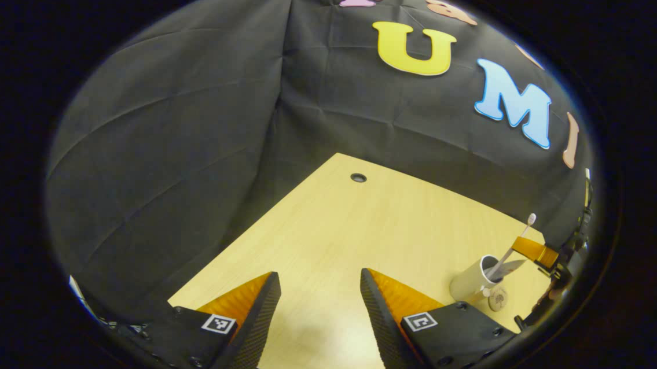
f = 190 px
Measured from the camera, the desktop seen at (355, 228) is 46 cm away.
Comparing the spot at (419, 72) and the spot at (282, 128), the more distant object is the spot at (282, 128).
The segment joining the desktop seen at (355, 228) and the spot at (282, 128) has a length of 82 cm.
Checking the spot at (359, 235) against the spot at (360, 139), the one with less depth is the spot at (359, 235).
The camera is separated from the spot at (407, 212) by 53 cm.
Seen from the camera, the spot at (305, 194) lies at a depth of 56 cm.
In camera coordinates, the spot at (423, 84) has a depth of 57 cm.
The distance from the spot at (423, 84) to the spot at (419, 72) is 6 cm.
